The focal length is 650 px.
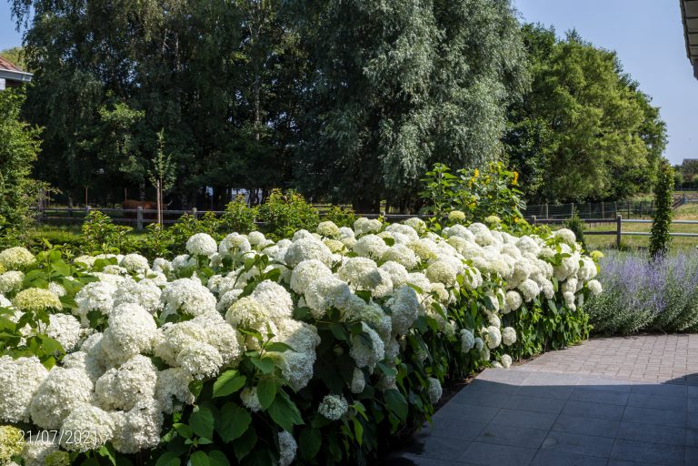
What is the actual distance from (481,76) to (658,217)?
32.6ft

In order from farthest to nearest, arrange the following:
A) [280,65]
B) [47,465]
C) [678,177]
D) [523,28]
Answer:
[678,177], [523,28], [280,65], [47,465]

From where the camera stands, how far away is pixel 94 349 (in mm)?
2215

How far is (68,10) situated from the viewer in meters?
23.1

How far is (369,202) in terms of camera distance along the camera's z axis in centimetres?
2272

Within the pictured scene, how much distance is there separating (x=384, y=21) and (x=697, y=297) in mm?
14117

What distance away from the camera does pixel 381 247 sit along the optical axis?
366 centimetres

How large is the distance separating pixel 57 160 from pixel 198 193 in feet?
18.0

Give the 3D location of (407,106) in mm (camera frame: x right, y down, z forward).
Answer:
(1887, -4082, 21031)

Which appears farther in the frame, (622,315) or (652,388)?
(622,315)

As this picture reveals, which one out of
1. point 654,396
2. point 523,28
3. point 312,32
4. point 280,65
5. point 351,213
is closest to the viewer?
point 654,396

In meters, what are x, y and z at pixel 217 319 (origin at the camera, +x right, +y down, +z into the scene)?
(-0.46, 0.30, 2.29)

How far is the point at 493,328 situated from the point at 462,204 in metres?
2.97

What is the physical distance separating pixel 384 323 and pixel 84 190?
27.0 meters

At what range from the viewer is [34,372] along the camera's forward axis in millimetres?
2020

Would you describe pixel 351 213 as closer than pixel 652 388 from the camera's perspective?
No

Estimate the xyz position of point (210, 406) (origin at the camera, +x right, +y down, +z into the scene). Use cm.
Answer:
(-45, 56, 210)

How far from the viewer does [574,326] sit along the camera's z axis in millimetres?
6309

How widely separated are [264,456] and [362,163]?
766 inches

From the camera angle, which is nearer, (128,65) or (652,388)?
(652,388)

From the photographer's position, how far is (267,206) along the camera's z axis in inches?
428

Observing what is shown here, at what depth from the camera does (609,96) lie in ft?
114

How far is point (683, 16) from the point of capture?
10.5 ft
